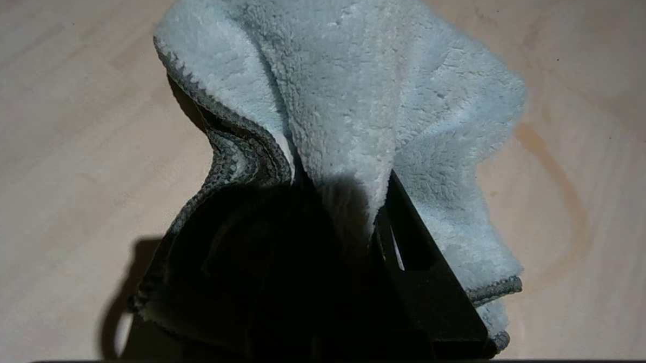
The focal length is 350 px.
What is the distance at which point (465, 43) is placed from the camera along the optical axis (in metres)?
0.132

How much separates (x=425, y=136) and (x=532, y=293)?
0.251 feet

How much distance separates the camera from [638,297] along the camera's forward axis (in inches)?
5.74

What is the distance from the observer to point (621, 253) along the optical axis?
0.149 meters

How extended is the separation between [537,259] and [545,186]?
0.032 metres

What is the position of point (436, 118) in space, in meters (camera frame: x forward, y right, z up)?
(0.129, 0.042, 0.023)

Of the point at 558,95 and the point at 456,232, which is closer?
the point at 456,232

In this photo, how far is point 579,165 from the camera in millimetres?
155

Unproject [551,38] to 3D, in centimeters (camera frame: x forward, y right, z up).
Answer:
(16.8, 11.0, 6.9)

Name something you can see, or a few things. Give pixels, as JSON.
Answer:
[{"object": "cloth", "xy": [361, 91]}]

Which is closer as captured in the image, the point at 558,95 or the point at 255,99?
the point at 255,99

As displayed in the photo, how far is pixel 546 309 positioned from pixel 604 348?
28 millimetres

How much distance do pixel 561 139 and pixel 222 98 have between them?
0.482 ft

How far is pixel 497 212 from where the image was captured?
143 mm

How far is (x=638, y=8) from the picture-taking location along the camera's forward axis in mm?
181

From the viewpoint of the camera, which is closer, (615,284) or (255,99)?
(255,99)

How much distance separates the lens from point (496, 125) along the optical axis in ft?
0.439

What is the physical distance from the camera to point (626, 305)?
0.473 feet
